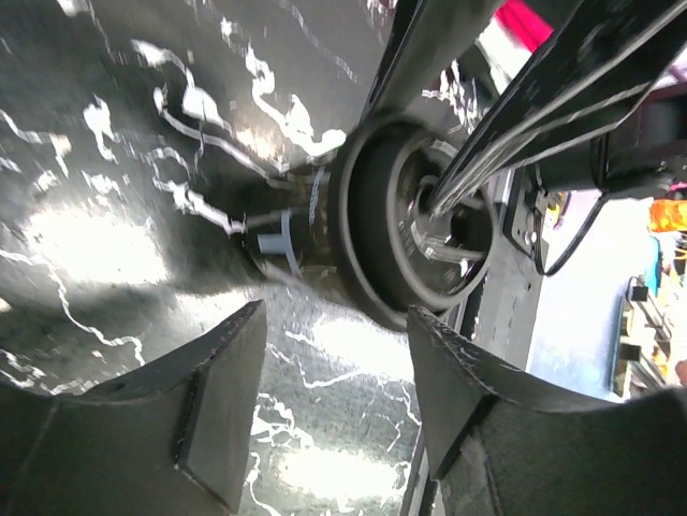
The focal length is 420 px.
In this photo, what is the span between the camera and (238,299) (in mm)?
225

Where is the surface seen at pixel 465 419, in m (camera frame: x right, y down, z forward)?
(0.025, 0.032, 0.086)

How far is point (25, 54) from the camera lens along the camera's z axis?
0.160m

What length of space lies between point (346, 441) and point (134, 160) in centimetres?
21.4

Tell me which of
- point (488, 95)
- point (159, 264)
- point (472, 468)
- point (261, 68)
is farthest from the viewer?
point (488, 95)

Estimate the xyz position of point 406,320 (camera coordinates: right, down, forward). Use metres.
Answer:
(0.023, 0.022, 0.159)

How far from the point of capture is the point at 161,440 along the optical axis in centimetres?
6.1

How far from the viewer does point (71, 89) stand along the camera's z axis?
171 mm

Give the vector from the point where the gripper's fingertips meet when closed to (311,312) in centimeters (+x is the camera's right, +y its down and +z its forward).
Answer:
(-1.9, 1.2, 11.0)

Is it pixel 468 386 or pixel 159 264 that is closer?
pixel 468 386

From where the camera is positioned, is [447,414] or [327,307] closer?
[447,414]

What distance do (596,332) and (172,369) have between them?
0.689m

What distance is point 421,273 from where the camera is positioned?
0.514 ft

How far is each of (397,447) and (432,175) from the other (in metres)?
0.234

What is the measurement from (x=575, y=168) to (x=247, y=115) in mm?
335

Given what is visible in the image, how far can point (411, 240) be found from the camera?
15.4 cm

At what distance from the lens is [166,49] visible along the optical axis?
196 mm

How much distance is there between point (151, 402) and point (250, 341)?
59 mm

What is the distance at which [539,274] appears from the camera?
469mm

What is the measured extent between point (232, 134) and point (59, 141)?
0.259ft

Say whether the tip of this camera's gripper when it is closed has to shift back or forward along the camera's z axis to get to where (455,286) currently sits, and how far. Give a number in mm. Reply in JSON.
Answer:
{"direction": "forward", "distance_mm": 22}

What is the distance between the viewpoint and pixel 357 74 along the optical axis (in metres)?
0.282

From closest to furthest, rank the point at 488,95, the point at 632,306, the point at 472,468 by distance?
the point at 472,468 → the point at 488,95 → the point at 632,306

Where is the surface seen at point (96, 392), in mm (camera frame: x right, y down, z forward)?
(-42, 22, 69)

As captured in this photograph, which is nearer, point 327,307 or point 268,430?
point 268,430

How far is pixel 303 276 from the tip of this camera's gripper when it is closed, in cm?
4.3

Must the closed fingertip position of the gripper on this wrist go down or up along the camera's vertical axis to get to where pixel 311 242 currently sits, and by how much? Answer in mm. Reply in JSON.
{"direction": "up", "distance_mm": 27}
